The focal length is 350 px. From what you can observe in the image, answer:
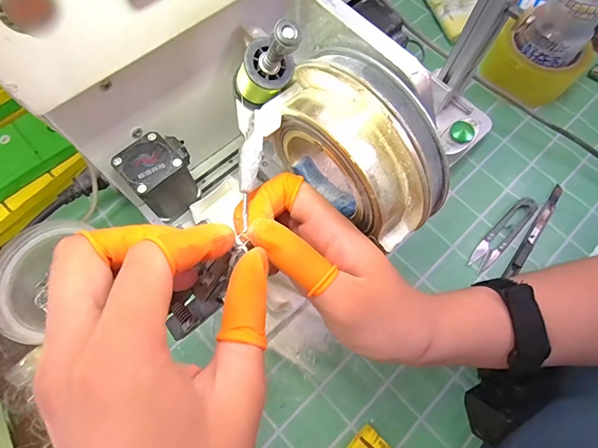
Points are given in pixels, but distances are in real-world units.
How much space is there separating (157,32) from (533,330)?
288 millimetres

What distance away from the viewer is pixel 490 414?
23.8cm

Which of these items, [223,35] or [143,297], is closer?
[143,297]

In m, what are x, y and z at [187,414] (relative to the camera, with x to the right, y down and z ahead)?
(-0.038, 0.065, 0.120)

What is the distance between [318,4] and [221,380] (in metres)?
0.19

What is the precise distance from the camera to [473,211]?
0.38 metres

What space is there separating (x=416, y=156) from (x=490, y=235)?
0.24 m

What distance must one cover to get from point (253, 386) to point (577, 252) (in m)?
0.38

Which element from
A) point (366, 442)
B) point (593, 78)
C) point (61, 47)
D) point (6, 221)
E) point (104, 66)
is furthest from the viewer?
point (593, 78)

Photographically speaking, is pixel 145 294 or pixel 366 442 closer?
pixel 145 294

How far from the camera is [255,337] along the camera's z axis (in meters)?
0.15

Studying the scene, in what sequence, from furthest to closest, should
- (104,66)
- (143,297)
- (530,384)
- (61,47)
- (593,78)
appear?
1. (593,78)
2. (530,384)
3. (104,66)
4. (61,47)
5. (143,297)

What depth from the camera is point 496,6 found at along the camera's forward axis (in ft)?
0.91

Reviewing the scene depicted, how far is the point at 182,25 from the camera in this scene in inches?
7.59

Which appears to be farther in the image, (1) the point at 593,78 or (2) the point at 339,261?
(1) the point at 593,78

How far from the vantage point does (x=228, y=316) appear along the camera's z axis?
0.16 metres

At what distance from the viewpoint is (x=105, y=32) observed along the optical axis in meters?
0.17

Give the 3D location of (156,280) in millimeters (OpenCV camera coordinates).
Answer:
(-55, 22, 136)

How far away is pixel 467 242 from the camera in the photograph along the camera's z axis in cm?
36.3

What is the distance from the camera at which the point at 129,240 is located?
158mm

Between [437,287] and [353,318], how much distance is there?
0.20 meters

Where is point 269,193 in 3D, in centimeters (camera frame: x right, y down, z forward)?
(-1.7, -1.8, 20.4)

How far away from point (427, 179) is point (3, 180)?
36.5 centimetres
